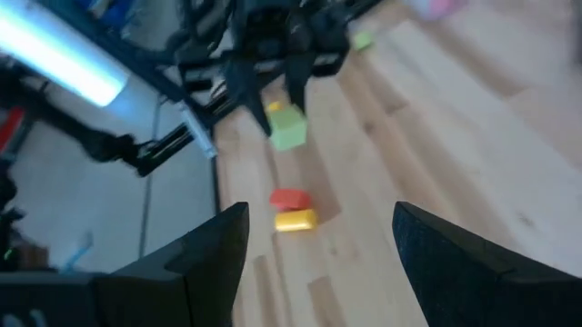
- In the robot's view, is the green block at (287,121) narrower than 50 mm?
= yes
- In the camera image, is the red block at (289,199) up or down from the green block at (287,121)?
= down
- What depth direction, closer to the camera or farther from it, takes the green block at (287,121) to the red block at (289,199)?
= farther
